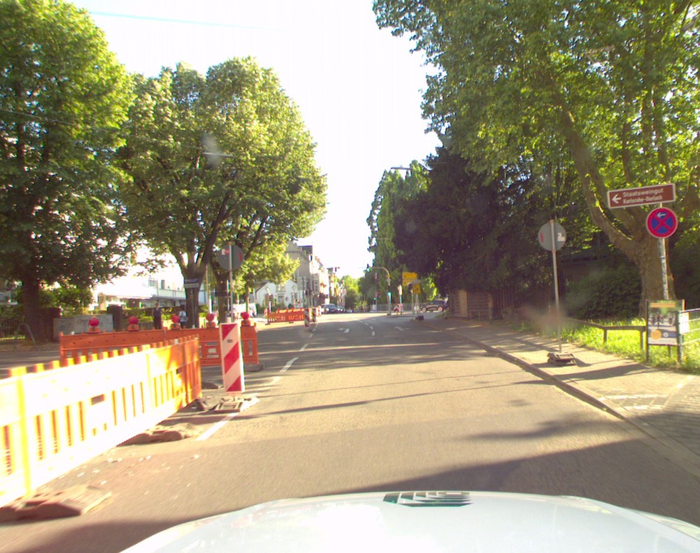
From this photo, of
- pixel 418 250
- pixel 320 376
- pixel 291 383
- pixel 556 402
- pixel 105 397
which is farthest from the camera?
pixel 418 250

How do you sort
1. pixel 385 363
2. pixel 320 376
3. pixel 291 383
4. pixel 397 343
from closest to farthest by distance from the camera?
1. pixel 291 383
2. pixel 320 376
3. pixel 385 363
4. pixel 397 343

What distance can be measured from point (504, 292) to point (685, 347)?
67.7ft

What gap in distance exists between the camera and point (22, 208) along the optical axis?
22165 millimetres

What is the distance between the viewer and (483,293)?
101ft

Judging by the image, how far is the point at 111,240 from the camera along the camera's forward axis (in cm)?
2944

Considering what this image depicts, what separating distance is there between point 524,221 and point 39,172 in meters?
24.5

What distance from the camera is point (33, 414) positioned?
4.66m

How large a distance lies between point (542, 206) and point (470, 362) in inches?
802

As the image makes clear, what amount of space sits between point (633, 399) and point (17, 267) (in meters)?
22.7

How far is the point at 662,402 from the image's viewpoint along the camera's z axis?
20.0 ft

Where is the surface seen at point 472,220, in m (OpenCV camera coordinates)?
(6.46, -2.83, 26.49)

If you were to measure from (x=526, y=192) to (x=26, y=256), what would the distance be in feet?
71.6

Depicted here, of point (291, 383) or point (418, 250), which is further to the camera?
point (418, 250)

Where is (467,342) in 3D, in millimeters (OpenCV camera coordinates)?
(4108, 2213, 17578)

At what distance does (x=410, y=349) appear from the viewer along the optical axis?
15.3m

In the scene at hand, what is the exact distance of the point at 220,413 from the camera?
26.1 ft

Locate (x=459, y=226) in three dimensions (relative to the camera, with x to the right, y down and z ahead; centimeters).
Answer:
(585, -256, 2687)

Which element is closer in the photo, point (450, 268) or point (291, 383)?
point (291, 383)

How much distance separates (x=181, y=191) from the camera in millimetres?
27810

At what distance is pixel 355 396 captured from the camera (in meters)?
8.35

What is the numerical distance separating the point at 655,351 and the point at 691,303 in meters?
15.1

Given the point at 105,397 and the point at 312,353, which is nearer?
the point at 105,397
